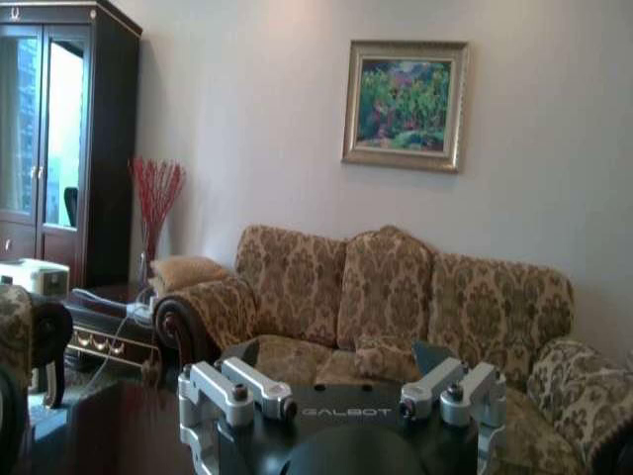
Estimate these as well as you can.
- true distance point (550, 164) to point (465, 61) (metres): 0.74
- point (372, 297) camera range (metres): 1.98
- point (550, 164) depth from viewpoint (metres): 2.07
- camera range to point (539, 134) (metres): 2.08
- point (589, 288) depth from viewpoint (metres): 2.02
